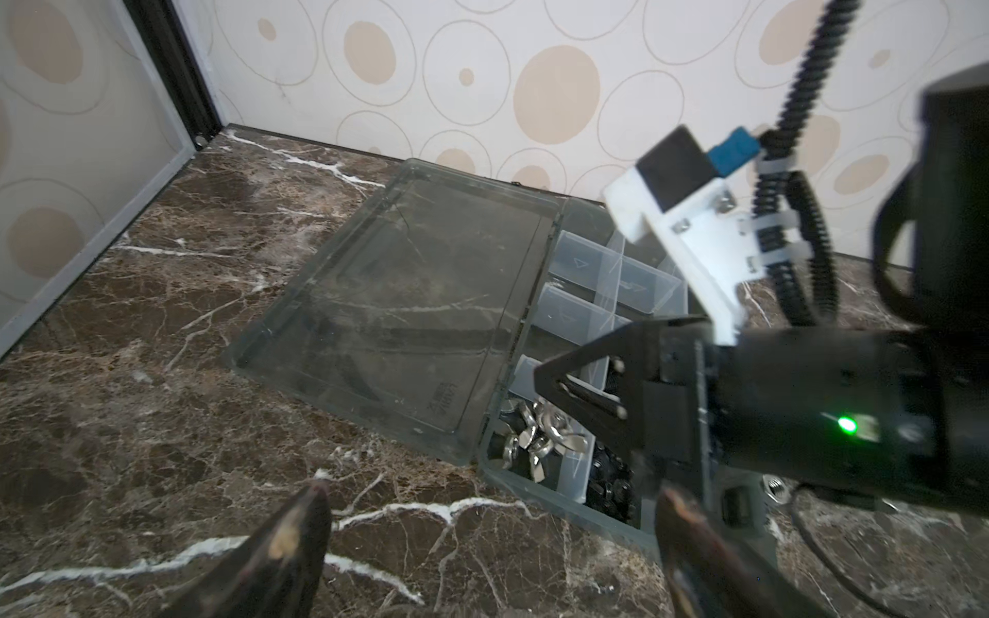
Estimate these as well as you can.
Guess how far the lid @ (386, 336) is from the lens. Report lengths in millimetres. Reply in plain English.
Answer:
The camera sees the lid at a depth of 307mm.
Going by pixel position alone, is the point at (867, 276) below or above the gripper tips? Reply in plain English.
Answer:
In the photo, the point at (867, 276) is above the gripper tips.
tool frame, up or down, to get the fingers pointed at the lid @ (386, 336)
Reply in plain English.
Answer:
In gripper coordinates, the vertical direction toward the lid @ (386, 336) is down.
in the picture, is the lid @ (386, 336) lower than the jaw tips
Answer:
No.
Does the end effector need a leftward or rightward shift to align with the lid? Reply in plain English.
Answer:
To reach the lid, the hand has to go left.
